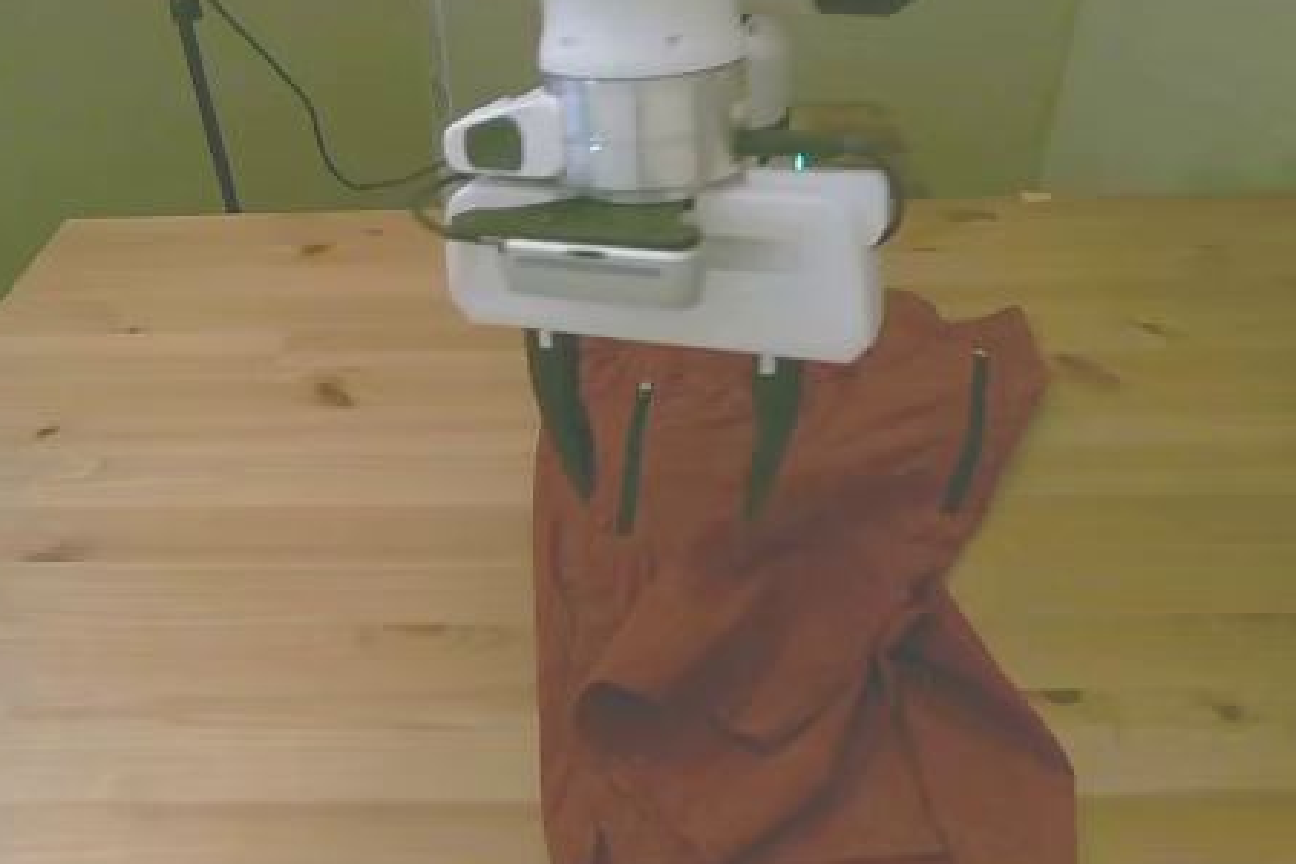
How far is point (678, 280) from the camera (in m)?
0.49
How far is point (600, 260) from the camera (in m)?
0.51
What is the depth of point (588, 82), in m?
0.45
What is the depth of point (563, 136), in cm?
46.7
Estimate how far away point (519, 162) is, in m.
0.49
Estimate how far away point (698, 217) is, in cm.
48.0
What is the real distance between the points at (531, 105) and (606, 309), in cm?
10.0
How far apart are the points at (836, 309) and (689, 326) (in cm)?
6.6
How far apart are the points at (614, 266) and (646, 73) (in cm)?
9.2
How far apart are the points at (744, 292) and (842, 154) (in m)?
0.07
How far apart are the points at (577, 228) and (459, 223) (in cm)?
5.7
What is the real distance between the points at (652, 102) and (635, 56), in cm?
1.9
